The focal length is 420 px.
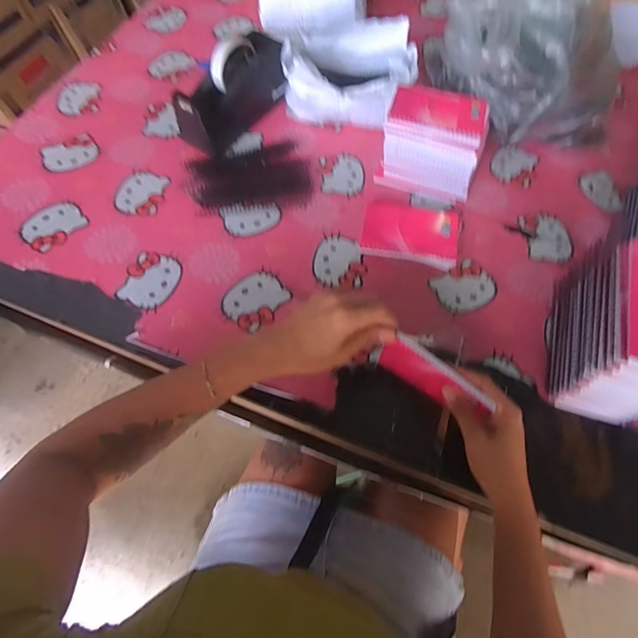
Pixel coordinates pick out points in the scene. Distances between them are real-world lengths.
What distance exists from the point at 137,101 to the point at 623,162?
84.6 centimetres

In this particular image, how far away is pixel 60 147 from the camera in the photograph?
0.698 metres

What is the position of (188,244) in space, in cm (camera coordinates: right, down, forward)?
(-18.2, -11.2, 61.2)

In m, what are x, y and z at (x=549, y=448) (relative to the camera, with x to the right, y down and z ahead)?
(0.267, 0.145, 0.483)

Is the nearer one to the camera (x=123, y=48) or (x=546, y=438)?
(x=546, y=438)

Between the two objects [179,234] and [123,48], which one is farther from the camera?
[123,48]

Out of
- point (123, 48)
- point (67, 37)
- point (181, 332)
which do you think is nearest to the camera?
point (181, 332)

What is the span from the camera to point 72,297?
0.584m

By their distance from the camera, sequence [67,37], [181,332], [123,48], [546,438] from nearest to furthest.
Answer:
[546,438], [181,332], [123,48], [67,37]

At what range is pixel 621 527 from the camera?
449 mm

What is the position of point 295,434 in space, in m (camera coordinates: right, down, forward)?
(-0.025, 0.134, 0.535)

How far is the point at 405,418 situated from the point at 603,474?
0.226 metres

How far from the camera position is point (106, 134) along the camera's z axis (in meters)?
0.713

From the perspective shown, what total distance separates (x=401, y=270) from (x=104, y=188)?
468 mm

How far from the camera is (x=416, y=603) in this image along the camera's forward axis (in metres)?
0.567

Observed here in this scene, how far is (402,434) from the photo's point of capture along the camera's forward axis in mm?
496

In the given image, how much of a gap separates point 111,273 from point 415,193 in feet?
1.479

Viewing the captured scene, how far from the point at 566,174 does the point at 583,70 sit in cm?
15.2

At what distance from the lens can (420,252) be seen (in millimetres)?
568

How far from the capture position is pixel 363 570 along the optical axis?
584 millimetres

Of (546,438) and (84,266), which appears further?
(84,266)

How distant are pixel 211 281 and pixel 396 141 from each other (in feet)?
1.072

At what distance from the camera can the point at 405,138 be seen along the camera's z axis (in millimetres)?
565
